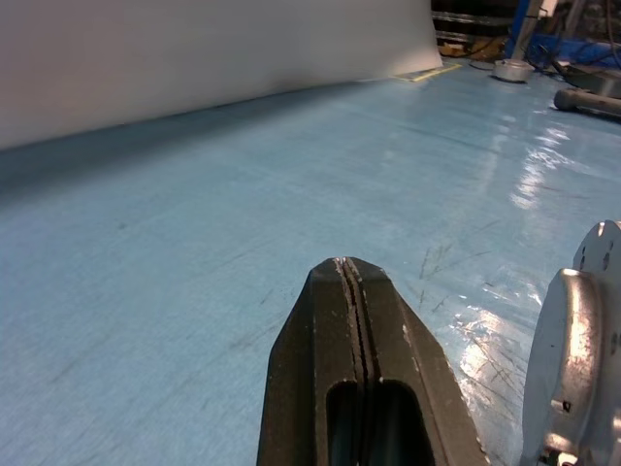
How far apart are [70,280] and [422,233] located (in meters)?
0.279

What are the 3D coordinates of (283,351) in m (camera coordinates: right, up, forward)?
(-0.005, -0.021, 0.069)

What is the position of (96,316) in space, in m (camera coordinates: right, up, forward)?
(-0.134, -0.050, 0.239)

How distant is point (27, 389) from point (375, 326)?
0.678 ft

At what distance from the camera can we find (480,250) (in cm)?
32.1

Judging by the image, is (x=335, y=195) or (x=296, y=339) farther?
(x=335, y=195)

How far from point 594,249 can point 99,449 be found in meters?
0.213

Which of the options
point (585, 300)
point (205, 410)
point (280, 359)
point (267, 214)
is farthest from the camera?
point (267, 214)

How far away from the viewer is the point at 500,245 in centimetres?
33.2

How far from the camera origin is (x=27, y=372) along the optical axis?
0.201 metres

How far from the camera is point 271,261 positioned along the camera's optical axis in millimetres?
296

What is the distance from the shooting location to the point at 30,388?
0.192 metres

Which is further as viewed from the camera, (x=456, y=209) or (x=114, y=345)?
(x=456, y=209)

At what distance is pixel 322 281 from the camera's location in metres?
0.083

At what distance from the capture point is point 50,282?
10.48 inches

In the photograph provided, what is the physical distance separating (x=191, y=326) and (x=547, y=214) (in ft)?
1.175

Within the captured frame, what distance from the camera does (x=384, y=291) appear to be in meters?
0.078

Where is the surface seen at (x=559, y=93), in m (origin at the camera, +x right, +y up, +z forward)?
(0.506, 0.290, 0.767)

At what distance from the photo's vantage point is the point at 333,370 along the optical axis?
0.062 metres

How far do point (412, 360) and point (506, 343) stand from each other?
0.653 ft

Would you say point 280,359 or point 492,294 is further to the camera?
point 492,294

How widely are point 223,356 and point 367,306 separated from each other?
0.539 ft

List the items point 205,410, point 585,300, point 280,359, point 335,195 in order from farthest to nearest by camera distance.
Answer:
1. point 335,195
2. point 205,410
3. point 585,300
4. point 280,359
